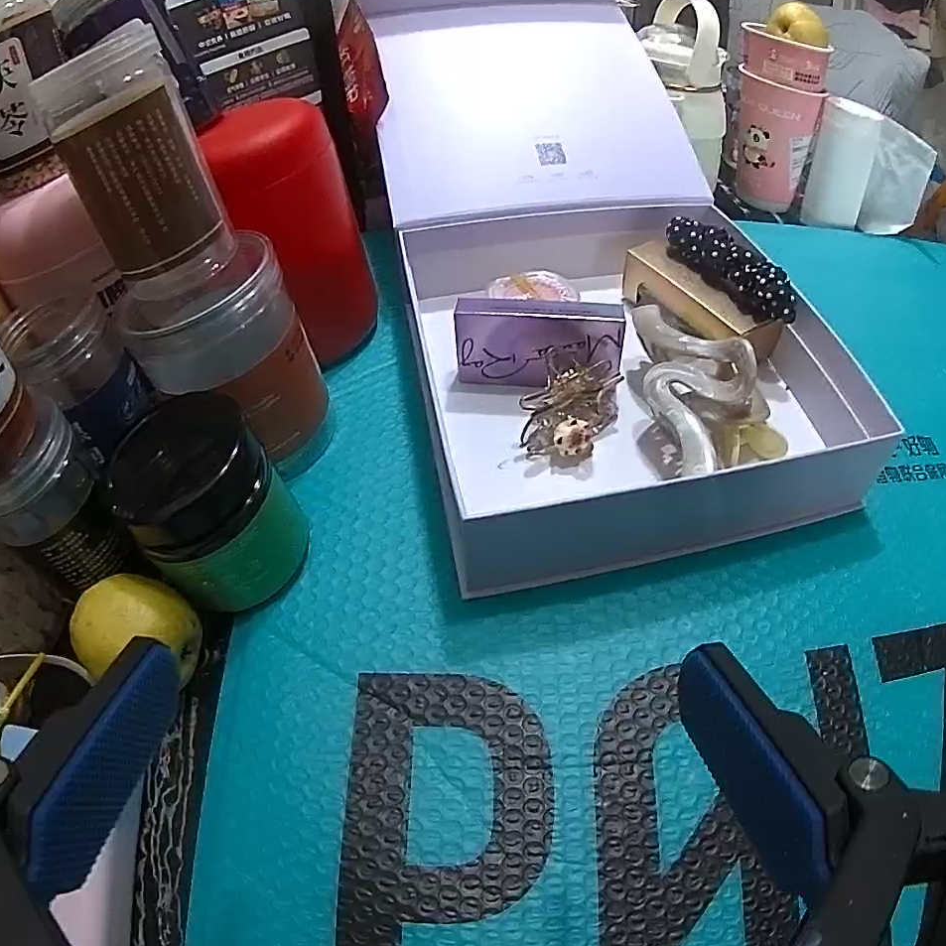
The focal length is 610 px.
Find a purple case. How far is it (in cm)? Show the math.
Location: (534, 355)
Edges: (455, 342), (621, 348)
Span in pixels = sqrt((621 - 455)^2 + (348 - 342)^2) = 166 px
Actual span: about 8.9 cm
Distance from the camera = focal length * actual span / span in pixels = 610 * 8.9 / 166 = 32.7 cm
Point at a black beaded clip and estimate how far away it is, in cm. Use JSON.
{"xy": [728, 267], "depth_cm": 31.2}
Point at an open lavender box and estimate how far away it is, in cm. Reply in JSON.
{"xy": [663, 536], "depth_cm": 24.9}
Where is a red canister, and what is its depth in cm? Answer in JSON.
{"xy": [285, 221], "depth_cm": 29.2}
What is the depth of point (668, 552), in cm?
25.8
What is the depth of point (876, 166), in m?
0.391
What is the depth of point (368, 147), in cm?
39.8
